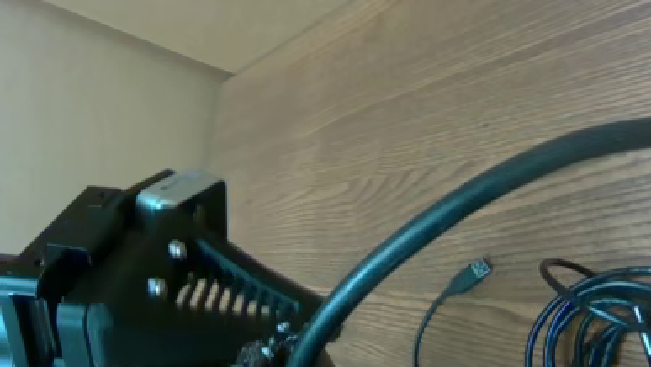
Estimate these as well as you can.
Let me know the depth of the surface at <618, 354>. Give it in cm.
35.6 centimeters.

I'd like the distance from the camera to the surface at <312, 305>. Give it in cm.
18.6 centimeters.

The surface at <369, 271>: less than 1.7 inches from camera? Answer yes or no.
No.

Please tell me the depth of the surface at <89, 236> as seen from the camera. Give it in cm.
16.8 centimeters.

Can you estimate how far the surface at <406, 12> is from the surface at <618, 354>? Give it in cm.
41.3 centimeters.

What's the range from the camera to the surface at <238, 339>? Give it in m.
0.169 meters.

